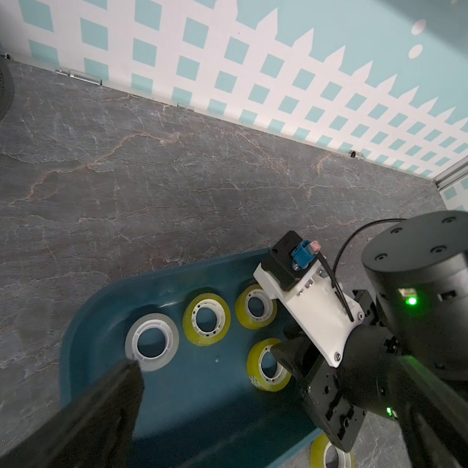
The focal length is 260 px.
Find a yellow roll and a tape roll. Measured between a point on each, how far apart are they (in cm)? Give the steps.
Yellow roll: at (254, 322), depth ~ 29.5 cm
Tape roll: at (202, 338), depth ~ 26.4 cm
Gap across the image ~ 5.2 cm
Depth gap = 29.5 - 26.4 = 3.1 cm
Total distance = sqrt(gap across the image**2 + depth gap**2) = sqrt(5.2**2 + 3.1**2) = 6.1 cm
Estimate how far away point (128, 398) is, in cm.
8.9
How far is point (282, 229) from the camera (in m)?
0.40
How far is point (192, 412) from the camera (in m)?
0.25
